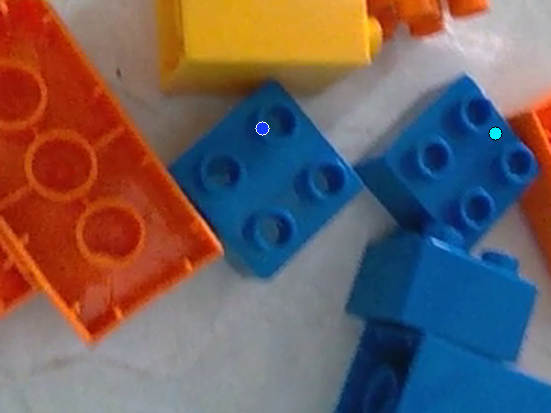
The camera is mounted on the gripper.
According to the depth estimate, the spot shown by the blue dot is 15 centimeters from the camera.
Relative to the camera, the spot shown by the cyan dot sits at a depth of 17 centimeters.
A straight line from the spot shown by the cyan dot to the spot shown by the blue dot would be 6 centimeters long.
